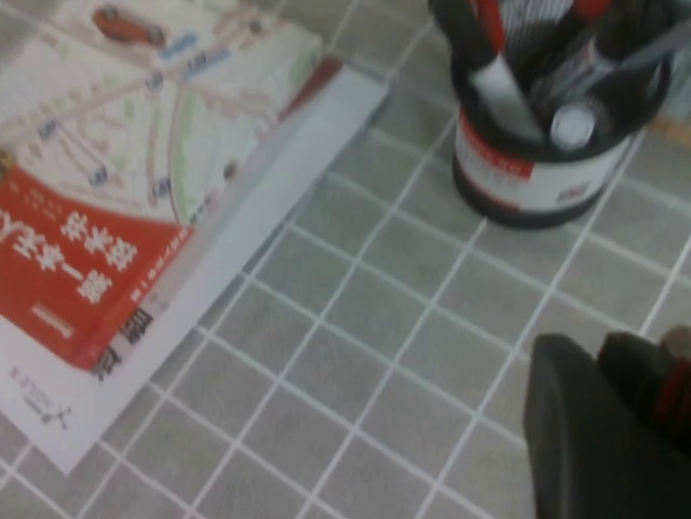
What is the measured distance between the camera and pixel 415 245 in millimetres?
370

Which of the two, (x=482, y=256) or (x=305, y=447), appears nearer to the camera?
(x=305, y=447)

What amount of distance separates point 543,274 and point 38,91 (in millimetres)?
340

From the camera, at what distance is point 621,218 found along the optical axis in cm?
35.9

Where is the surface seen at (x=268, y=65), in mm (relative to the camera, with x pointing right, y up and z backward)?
(-43, 128, -416)

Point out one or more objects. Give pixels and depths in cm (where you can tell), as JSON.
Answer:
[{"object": "red pen", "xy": [675, 378], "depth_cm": 9.6}, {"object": "black mesh pen holder", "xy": [541, 161]}]

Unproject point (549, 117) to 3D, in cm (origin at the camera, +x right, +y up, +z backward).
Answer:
(9.4, 6.6, -29.1)

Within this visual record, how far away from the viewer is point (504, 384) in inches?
13.22

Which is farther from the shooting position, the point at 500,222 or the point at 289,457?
the point at 500,222

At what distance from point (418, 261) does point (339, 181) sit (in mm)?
70

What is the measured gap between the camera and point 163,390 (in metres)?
0.36

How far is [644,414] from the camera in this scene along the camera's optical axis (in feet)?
0.30

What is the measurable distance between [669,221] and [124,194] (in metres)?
0.31

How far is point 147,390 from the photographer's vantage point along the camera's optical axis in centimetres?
36.2

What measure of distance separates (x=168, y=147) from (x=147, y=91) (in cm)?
4.6

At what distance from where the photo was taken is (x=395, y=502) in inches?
12.69

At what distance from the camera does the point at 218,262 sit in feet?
1.25
